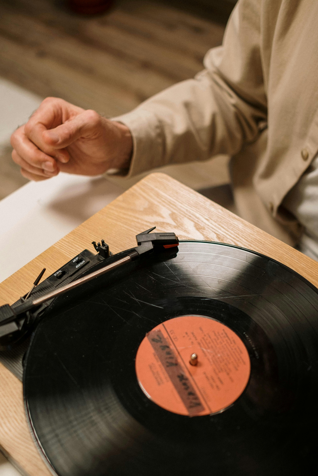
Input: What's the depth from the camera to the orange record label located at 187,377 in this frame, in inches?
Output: 20.9 in or so.
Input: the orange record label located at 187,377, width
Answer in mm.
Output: Maybe 94 mm.
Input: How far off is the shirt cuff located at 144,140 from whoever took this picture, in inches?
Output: Maybe 29.5 in.
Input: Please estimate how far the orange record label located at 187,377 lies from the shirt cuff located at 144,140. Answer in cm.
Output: Roughly 34.2 cm.
